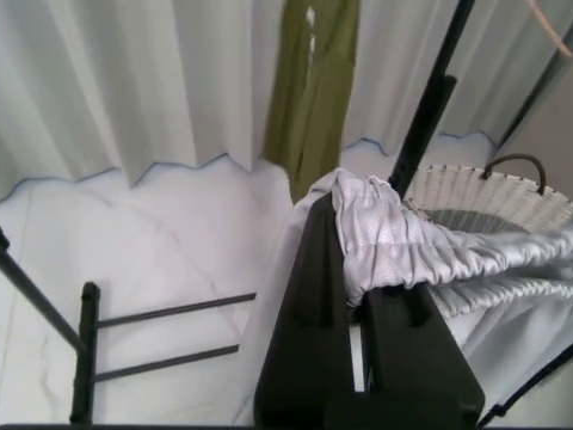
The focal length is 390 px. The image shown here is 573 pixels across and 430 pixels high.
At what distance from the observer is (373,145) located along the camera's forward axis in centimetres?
157.5

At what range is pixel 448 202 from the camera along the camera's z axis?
975 millimetres

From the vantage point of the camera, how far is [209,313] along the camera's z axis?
107.8cm

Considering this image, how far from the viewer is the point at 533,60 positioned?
4.582 ft

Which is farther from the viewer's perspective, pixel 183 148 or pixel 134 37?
pixel 183 148

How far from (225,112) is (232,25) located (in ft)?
0.971

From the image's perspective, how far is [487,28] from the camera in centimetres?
126.9

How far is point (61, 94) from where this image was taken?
111.1 cm

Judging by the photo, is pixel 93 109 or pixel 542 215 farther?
pixel 93 109

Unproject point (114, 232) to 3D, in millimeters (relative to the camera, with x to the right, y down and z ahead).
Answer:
(-530, 54, 1225)

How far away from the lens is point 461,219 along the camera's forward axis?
1.011 m

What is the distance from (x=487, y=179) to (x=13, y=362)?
122.0cm

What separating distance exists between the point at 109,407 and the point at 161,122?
2.700 ft

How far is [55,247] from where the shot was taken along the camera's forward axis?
117.5 centimetres

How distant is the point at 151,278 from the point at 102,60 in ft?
1.987

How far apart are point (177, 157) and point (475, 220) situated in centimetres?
98.4

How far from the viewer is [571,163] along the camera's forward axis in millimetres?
1272

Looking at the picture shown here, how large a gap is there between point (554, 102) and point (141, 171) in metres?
1.454

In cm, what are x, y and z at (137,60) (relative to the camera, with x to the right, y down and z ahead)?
(-41.1, -43.0, 109.8)

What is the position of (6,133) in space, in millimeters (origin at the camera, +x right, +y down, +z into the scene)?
(-810, -237, 1165)

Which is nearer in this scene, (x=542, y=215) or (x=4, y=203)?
(x=542, y=215)
